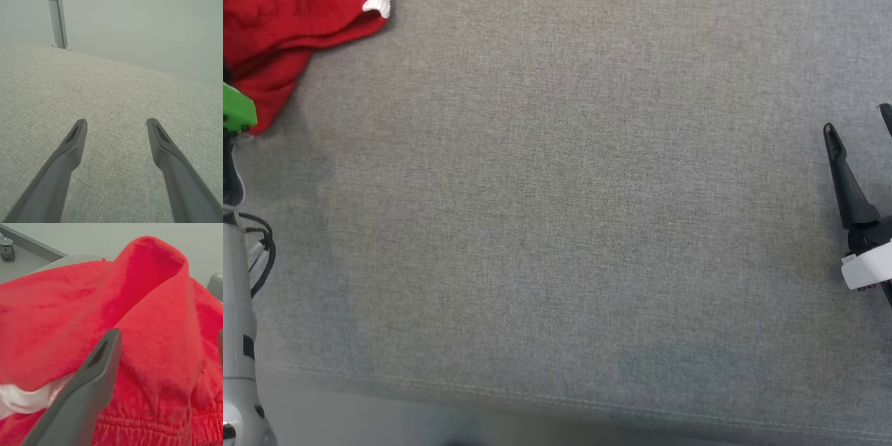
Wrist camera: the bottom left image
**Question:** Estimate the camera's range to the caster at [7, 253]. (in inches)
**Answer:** Roughly 35.7 inches

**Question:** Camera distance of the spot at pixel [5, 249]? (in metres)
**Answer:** Roughly 0.908 metres

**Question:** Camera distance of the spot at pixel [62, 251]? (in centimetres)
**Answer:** Roughly 79.8 centimetres

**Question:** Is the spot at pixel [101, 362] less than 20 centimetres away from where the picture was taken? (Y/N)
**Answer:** Y

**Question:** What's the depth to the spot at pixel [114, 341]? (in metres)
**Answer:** Roughly 0.098 metres

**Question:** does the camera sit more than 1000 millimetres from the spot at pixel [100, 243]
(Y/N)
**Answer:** N

